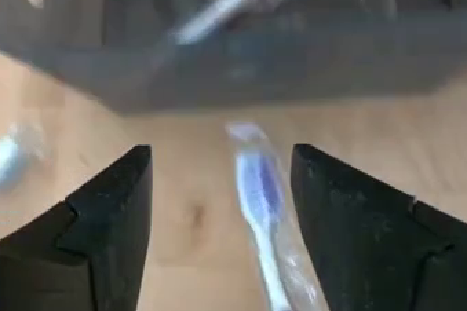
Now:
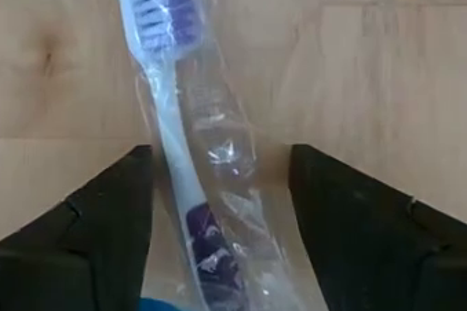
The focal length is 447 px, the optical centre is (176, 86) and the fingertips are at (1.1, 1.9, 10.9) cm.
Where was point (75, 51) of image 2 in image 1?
[213, 216]
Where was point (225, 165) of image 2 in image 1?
[301, 287]
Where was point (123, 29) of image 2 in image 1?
[240, 204]
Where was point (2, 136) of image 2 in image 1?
[168, 265]
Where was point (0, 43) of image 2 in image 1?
[172, 211]
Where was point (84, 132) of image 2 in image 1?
[219, 264]
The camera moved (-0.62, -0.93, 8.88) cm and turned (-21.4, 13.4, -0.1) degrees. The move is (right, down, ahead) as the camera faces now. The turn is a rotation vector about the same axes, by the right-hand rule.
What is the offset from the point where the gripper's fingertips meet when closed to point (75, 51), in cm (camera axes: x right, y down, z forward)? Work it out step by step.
In image 1: (213, 216)
Lens distortion: small
With the camera's turn undone = (213, 216) rotated by (21.4, -13.4, 0.1) degrees = (107, 45)
Shift in x = 107 - 75 = 32 px
Pixels from centre = 107 - 176 = -69 px
Depth = (focal length * move right - pixels from centre * move ahead) / shift = (447 * (-0.62) - (-69) * 8.88) / 32 = (-277.14 - (-612.72)) / 32 = 335.58 / 32 = 10.5 cm
Right of the camera = (x - centre x) * depth / focal length = (75 - 176) * 10.5 / 447 = -2.4 cm
Down from the camera = (y - centre y) * depth / focal length = (51 - 86) * 10.5 / 447 = -0.8 cm
Offset = (right, down, depth) - fingertips = (-2.4, -0.8, 10.5) - (1.1, 1.9, 10.9) = (-3.5, -2.7, -0.4) cm
Would the fingertips close on that exact spot? no
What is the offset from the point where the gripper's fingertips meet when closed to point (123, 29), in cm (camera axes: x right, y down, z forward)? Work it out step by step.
In image 1: (240, 204)
Lens distortion: small
With the camera's turn undone = (240, 204) rotated by (21.4, -13.4, 0.1) degrees = (133, 33)
Shift in x = 133 - 123 = 10 px
Pixels from centre = 133 - 176 = -43 px
Depth = (focal length * move right - pixels from centre * move ahead) / shift = (447 * (-0.62) - (-43) * 8.88) / 10 = (-277.14 - (-381.84)) / 10 = 104.7 / 10 = 10.5 cm
Right of the camera = (x - centre x) * depth / focal length = (123 - 176) * 10.5 / 447 = -1.2 cm
Down from the camera = (y - centre y) * depth / focal length = (29 - 86) * 10.5 / 447 = -1.3 cm
Offset = (right, down, depth) - fingertips = (-1.2, -1.3, 10.5) - (1.1, 1.9, 10.9) = (-2.3, -3.2, -0.4) cm
Would the fingertips close on that exact spot? no
